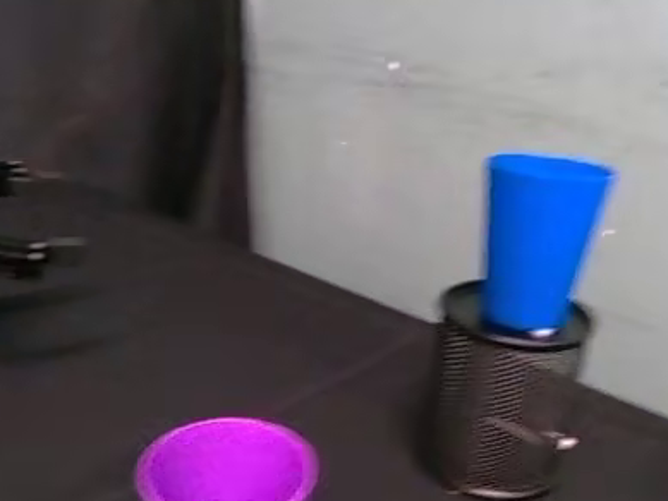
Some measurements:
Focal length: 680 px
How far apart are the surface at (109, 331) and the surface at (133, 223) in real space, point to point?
0.28 m.
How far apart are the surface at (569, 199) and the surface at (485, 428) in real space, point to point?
0.12 m.
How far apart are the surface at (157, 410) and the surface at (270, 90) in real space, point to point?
0.74 m.
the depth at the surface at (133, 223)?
0.78 m.
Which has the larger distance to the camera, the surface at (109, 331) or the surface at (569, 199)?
The surface at (109, 331).
